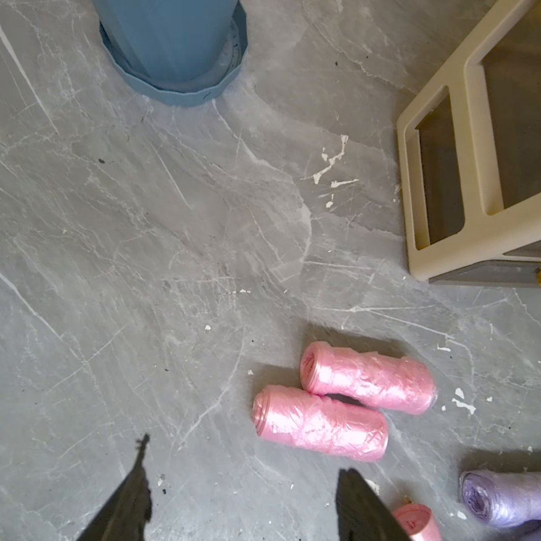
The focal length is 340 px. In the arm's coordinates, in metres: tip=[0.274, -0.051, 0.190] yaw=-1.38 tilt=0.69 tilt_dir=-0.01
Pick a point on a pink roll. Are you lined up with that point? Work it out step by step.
Pink roll: at (302, 419)
Where the gripper would land if lowered vertically: (201, 412)
Gap right in the image ≈ 0.072 m
Gap up in the image ≈ -0.003 m
Image right, in the arm's axes = (cos(yaw), sin(yaw)) = (cos(-1.38), sin(-1.38)) = (0.190, -0.982)
Image up, in the arm's axes = (-sin(yaw), cos(yaw)) = (0.982, 0.190)
Move = gap right · image right + gap up · image up = 0.072 · (0.190, -0.982) + (-0.003) · (0.982, 0.190) = (0.011, -0.071) m
New position = tip + move = (0.274, -0.051) + (0.011, -0.071) = (0.285, -0.122) m
Length of the move = √(0.011² + (-0.071)²) = 0.072 m
Lined up (within 0.02 m)? 0.072 ≥ 0.02, so no
